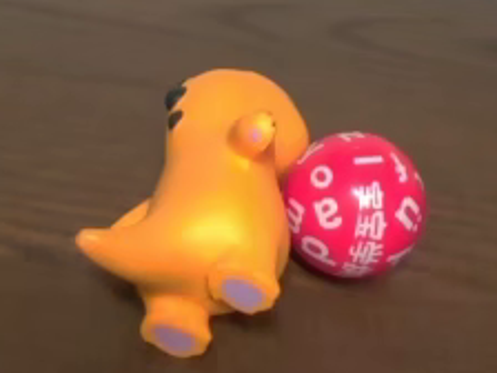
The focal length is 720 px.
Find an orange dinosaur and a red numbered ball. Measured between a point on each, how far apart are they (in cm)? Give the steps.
Orange dinosaur: at (196, 247), depth ≈ 25.4 cm
Red numbered ball: at (356, 192), depth ≈ 29.1 cm
Offset across the image ≈ 6.1 cm
Depth offset = 29.1 - 25.4 = 3.7 cm
Distance = √(offset across the image² + depth offset²) = √(6.1² + 3.7²) = 7.1 cm
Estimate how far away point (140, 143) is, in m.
0.392
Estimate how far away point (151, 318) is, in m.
0.270
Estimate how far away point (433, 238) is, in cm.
35.6
